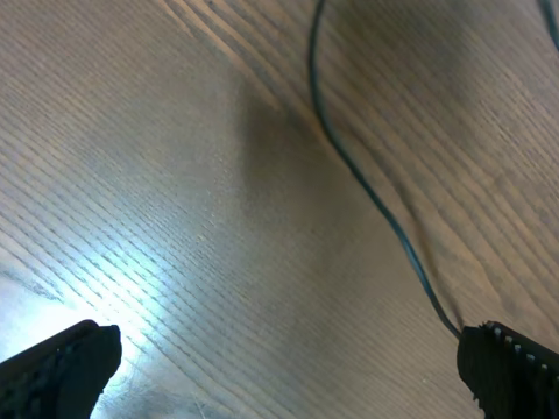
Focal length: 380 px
**does the point at (391, 107) exceed 130 mm in distance from the camera
Reply YES or NO.**
YES.

**What's the range from the camera to the point at (430, 33) (millimeters)? Leave out the unit.**
266

**From where this photo was taken, how far away is the point at (89, 92) (millimeters)? Leave out the unit.**
236

**Can you tell how far the point at (287, 304) is from the camera (millimeters)? Leave out the unit.**
263

**Can you measure the point at (430, 33) to the point at (425, 41) (millimeters)? Leave out the unit.**
7

**I'd like the distance from the camera to the point at (324, 19). Answer in millimeters. Leave out the unit.**
254

**Give the depth of the point at (410, 328) relative to the camera. Answer in millimeters. Leave out the unit.**
278

**Judge whether the point at (425, 41) lies more than 600 mm away from the camera. Reply YES or NO.**
NO.

